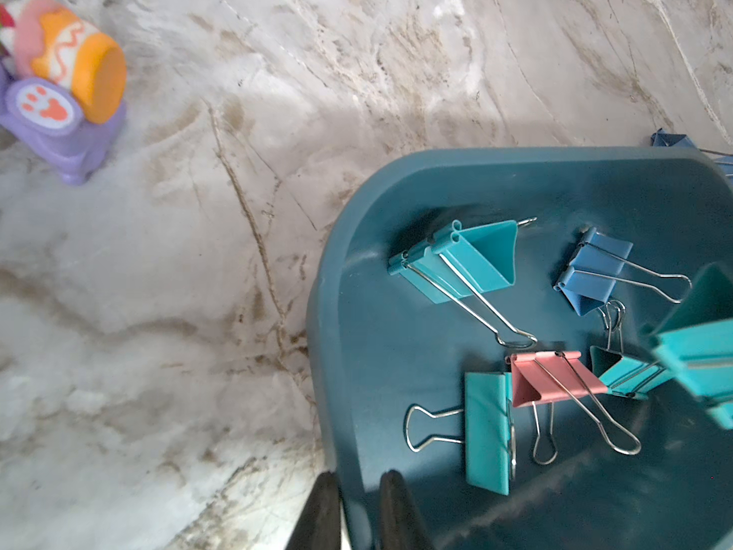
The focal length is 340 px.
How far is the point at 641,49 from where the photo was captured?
297 millimetres

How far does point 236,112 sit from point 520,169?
0.394 feet

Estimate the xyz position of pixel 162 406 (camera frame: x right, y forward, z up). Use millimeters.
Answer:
(-76, 123, -46)

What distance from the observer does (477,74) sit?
215 millimetres

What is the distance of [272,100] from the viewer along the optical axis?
16.0 centimetres

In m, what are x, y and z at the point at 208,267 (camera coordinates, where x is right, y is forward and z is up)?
(-0.064, 0.137, 0.002)

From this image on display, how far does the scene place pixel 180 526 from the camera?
11.9 cm

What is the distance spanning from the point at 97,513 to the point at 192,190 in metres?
0.114

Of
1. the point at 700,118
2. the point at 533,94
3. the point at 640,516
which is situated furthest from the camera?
the point at 700,118

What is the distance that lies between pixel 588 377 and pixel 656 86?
0.871 feet

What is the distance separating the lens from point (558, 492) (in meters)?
0.175

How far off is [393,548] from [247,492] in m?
0.091

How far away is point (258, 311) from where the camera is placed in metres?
0.142

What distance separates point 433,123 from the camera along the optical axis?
195 millimetres

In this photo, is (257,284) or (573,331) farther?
(573,331)

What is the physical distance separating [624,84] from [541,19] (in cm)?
9.2

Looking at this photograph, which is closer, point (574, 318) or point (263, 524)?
point (263, 524)

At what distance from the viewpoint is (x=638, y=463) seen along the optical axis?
0.622 feet

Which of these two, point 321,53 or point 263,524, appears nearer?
point 263,524

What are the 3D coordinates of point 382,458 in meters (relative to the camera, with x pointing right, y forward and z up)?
(0.007, 0.147, -0.077)

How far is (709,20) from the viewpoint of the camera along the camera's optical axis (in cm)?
35.7

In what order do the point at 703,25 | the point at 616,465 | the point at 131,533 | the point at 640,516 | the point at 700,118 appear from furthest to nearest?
the point at 703,25
the point at 700,118
the point at 616,465
the point at 640,516
the point at 131,533

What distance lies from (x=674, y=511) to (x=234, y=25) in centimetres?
30.0
